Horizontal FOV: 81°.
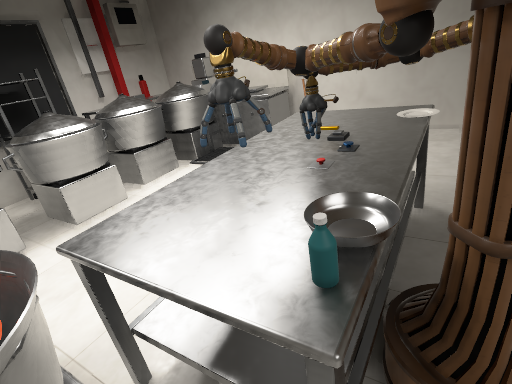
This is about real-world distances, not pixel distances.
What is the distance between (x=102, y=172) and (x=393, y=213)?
11.700 ft

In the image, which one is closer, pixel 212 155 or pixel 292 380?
pixel 292 380

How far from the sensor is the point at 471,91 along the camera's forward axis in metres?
0.716

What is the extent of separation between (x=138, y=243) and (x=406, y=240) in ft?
6.270

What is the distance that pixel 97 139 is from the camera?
137.32 inches

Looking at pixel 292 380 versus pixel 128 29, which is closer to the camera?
pixel 292 380

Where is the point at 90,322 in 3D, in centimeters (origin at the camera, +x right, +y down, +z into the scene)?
(-109.9, 86.7, 199.4)

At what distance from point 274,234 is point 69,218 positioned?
3.302 meters

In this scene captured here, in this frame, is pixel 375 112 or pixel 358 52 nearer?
pixel 358 52

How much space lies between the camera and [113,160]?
4.479m

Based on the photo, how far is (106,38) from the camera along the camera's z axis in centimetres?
529.1

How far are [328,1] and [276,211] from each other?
14.808 feet

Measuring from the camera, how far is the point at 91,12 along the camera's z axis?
5157mm

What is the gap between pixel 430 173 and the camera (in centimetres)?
314.7

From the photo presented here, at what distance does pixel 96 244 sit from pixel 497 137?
50.72 inches

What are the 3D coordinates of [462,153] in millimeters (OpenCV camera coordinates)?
(536, -100, 778)

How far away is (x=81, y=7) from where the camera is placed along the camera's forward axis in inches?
202.19

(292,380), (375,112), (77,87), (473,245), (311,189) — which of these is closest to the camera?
(473,245)

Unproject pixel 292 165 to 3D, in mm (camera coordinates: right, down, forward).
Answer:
(192, -139, 1575)

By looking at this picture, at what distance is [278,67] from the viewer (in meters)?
1.086

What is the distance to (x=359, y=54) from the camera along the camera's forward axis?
88.3cm

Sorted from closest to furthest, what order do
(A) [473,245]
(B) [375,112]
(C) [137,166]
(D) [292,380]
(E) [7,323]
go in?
(A) [473,245]
(D) [292,380]
(E) [7,323]
(B) [375,112]
(C) [137,166]

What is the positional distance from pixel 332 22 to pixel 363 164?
4015 millimetres
